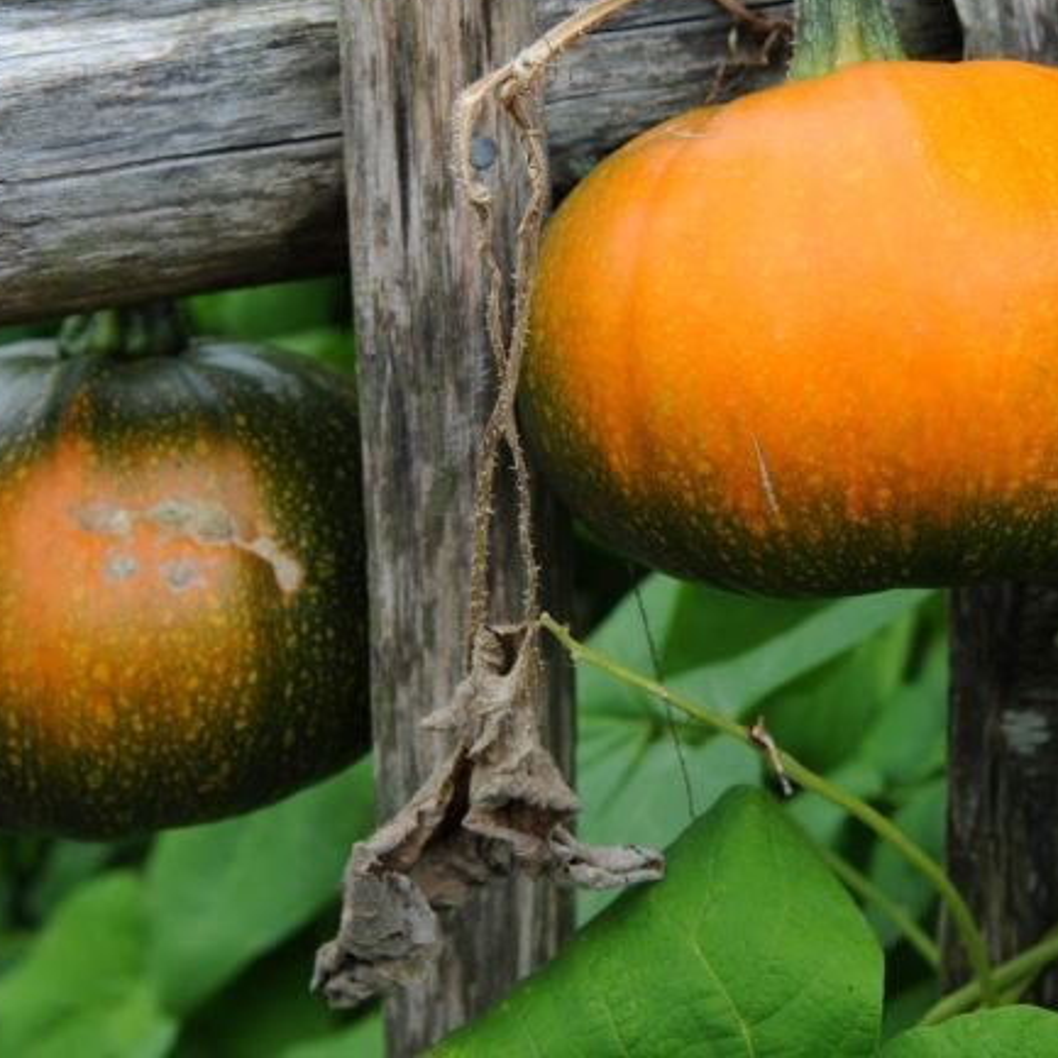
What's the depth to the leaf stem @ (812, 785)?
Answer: approximately 1.050 m
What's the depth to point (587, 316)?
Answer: approximately 1.009 m
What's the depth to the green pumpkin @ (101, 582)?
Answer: approximately 1.083 m
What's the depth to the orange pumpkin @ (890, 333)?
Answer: approximately 0.974 m
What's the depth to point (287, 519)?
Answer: approximately 1.112 m
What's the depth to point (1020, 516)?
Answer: approximately 0.996 m
